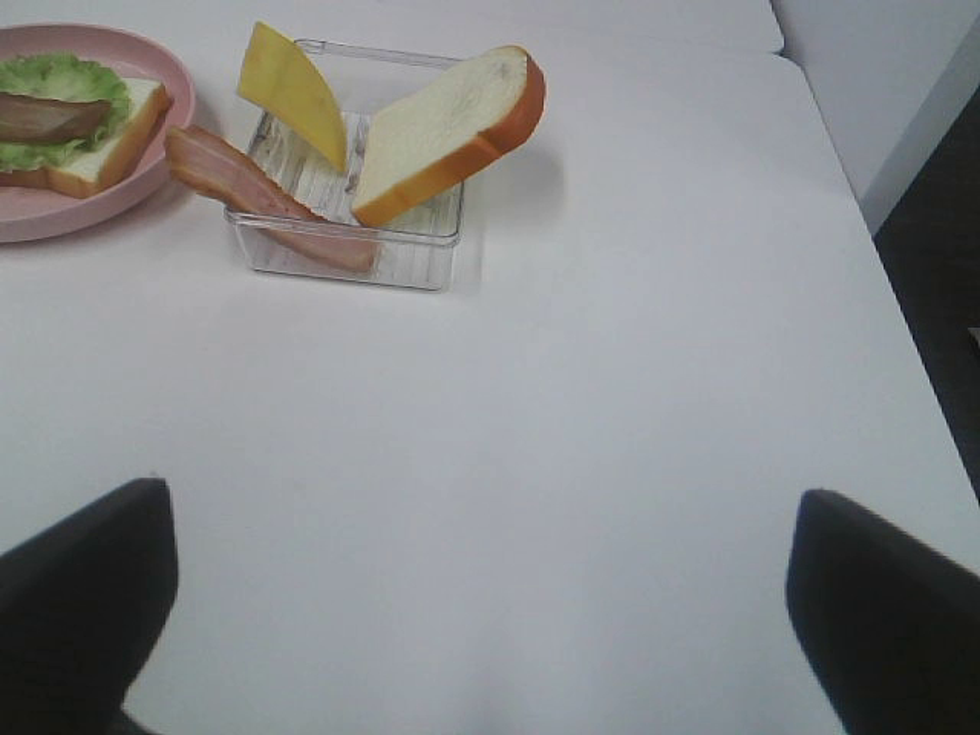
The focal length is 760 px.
How would the gripper need to translate, in its own coordinates, for its tips to touch the bread slice (cm)?
=> left by 1.4, up by 2.7, forward by 36.0
How would the gripper need to translate, in its own coordinates, for its tips to touch the cheese (cm)?
=> left by 11.5, up by 4.4, forward by 42.7
